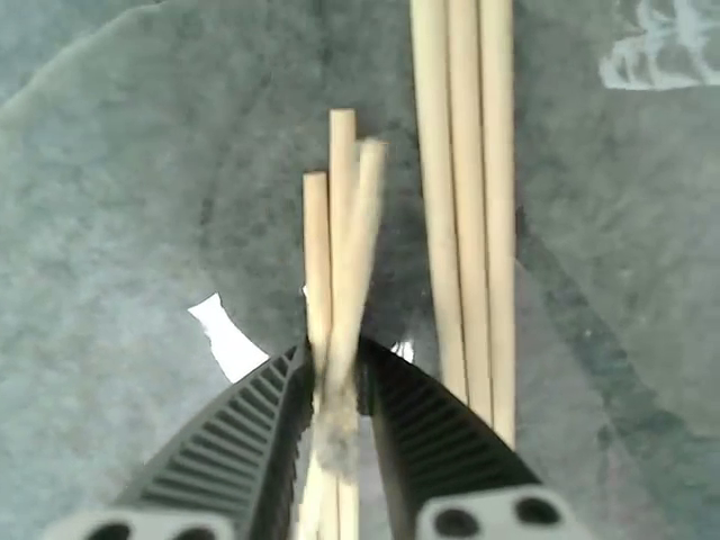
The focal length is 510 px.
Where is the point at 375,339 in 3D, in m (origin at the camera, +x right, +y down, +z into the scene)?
(0.004, 0.016, 0.119)

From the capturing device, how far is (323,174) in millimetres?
100

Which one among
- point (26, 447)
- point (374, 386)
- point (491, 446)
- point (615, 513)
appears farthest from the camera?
point (615, 513)

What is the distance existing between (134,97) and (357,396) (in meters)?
0.078

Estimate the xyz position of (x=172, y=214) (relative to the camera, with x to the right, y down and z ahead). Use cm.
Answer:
(-3.8, -1.2, 10.3)

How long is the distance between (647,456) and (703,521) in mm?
43

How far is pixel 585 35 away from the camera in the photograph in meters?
0.091

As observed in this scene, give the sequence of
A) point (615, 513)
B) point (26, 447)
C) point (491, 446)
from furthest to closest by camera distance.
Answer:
point (615, 513)
point (26, 447)
point (491, 446)

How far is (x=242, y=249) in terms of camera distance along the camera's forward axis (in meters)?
0.107

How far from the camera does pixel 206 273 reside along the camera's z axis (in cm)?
11.0

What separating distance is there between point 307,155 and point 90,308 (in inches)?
2.32

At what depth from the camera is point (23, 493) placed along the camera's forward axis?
13.6cm

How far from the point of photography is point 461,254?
10.7 cm

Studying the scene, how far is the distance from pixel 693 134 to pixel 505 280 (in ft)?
0.152

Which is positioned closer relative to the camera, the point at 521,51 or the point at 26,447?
the point at 521,51

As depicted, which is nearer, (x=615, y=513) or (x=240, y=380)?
(x=240, y=380)

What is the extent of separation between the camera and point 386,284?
0.113 metres

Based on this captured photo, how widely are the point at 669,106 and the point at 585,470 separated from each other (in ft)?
0.331

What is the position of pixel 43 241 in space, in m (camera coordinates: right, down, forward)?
(-0.064, -0.006, 0.104)

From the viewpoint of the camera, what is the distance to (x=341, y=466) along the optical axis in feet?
0.425

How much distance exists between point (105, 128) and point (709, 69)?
4.48 inches

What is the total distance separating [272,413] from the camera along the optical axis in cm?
9.5
